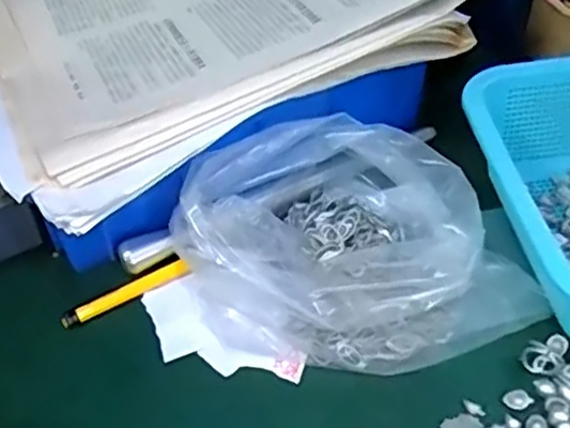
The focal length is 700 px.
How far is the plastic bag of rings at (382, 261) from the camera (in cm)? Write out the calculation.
Opposite edges: (196, 285), (539, 285)
Real span: about 19.3 cm
Span in pixels = 539 - 196 = 343 px
Distance from the camera = focal length * real span / span in pixels = 700 * 19.3 / 343 = 39.4 cm
